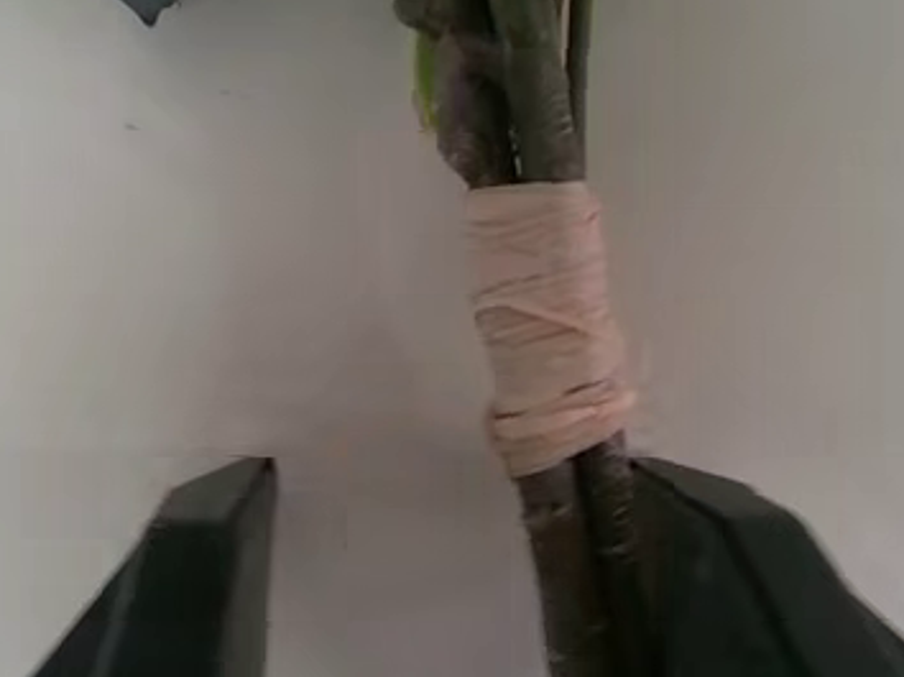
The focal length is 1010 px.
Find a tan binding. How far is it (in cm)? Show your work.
Location: (545, 328)
Edge pixels: (532, 185), (567, 459)
Apparent size = √((567 − 532)² + (459 − 185)²) = 276 px
Real size ≈ 2.4 cm
Depth = focal length × real size / apparent size = 1010 × 2.4 / 276 = 8.8 cm
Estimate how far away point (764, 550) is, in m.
0.08
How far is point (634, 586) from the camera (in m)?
0.09
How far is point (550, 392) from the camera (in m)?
0.09
